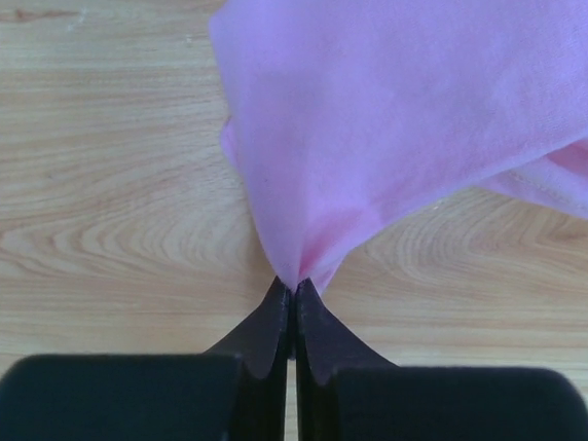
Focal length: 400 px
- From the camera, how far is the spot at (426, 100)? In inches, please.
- 5.4 in.
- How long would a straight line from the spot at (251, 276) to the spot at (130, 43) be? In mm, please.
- 95 mm.
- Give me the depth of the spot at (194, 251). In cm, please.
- 16.2 cm.
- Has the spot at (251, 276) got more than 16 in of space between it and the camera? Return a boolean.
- False
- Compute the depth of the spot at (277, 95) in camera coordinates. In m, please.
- 0.137 m.
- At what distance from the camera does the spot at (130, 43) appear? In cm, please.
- 13.5 cm.
